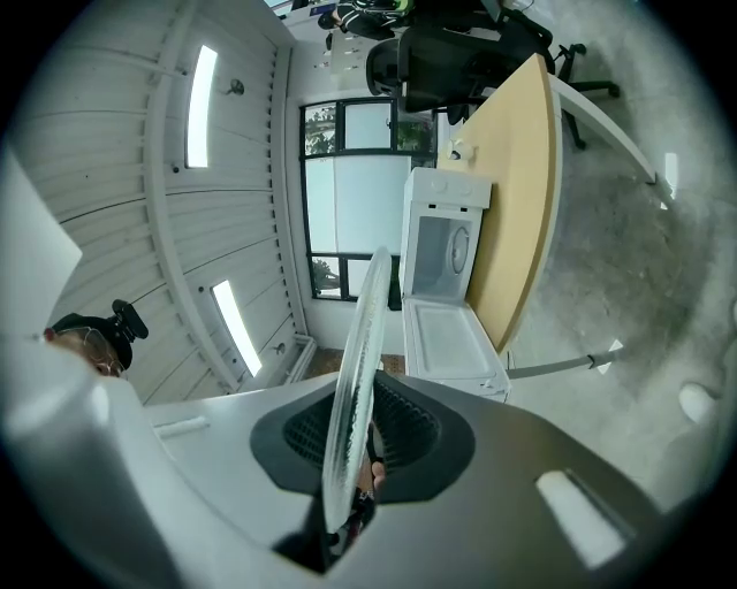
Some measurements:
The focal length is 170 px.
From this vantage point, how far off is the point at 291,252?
Close to 271.5 centimetres.
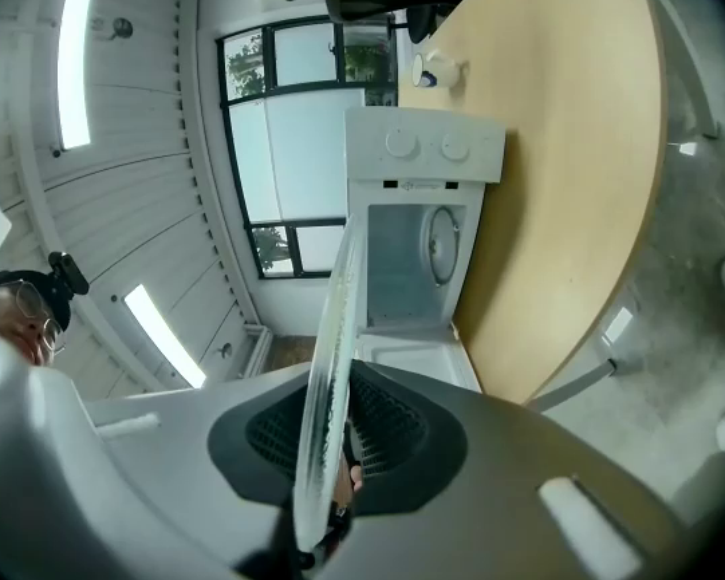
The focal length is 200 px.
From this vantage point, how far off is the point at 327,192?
Close to 230.4 centimetres.
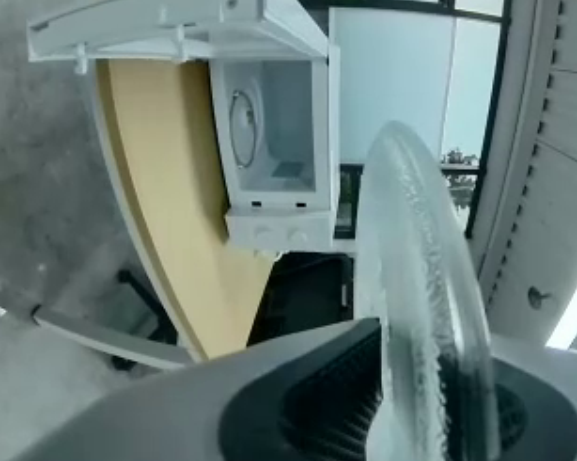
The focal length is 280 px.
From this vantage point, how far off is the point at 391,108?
Close to 245.2 centimetres.
